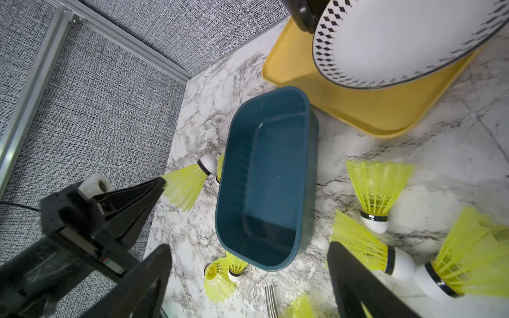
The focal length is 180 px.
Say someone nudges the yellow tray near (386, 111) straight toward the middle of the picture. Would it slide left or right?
left
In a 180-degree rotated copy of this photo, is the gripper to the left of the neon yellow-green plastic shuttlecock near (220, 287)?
yes
